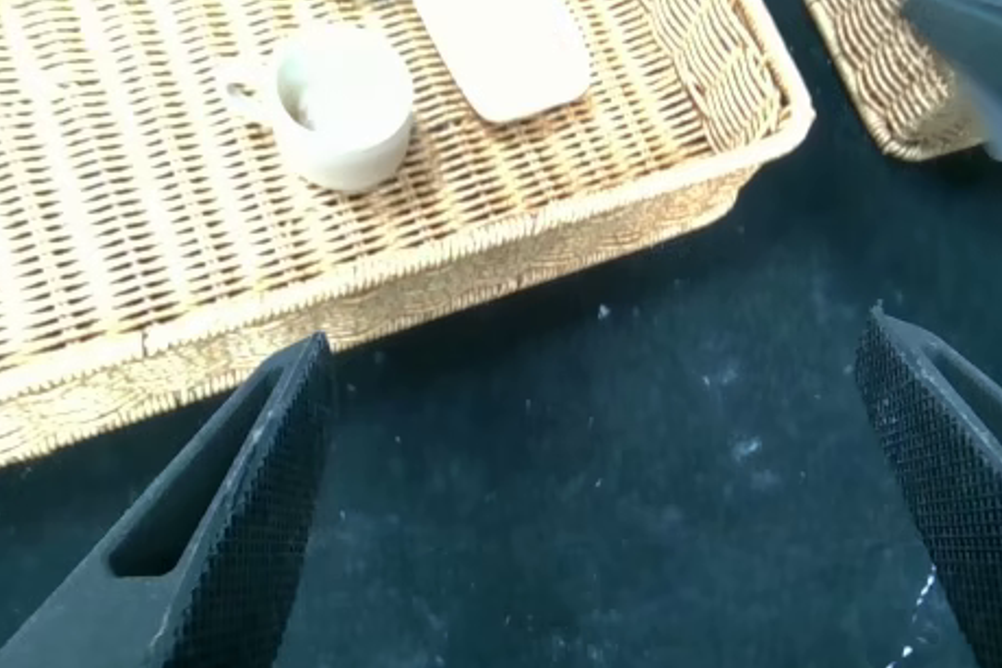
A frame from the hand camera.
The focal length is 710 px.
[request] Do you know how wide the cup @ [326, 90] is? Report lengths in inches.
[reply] 2.2 in
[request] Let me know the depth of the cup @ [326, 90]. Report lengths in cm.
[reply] 28.6 cm
